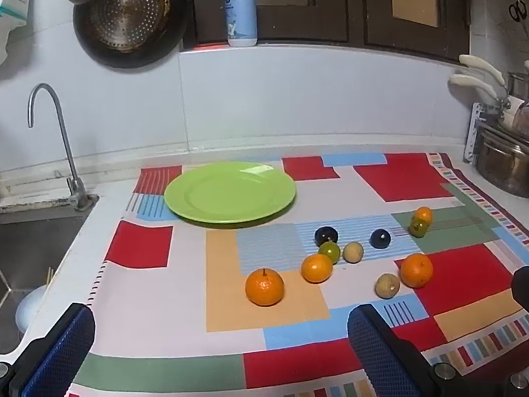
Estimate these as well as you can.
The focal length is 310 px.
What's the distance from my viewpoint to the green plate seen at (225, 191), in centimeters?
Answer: 52.4
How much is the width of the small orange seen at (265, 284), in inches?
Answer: 1.6
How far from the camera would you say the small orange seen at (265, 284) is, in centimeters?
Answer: 29.7
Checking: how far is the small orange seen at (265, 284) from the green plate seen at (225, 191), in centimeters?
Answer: 25.5
